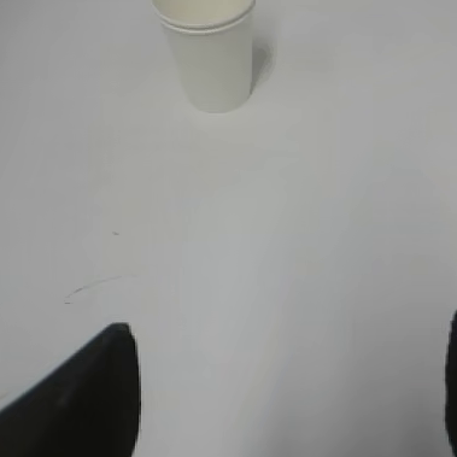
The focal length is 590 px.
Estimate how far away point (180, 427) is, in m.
0.330
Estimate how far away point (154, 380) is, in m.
0.345
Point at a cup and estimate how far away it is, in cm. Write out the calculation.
Location: (205, 39)
Endpoints: (167, 39), (252, 39)
Size in the image = 252 - 167 = 85 px
Real size ≈ 6.4 cm
Distance = focal length × real size / size in the image = 590 × 6.4 / 85 = 44.4 cm
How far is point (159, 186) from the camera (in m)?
0.426
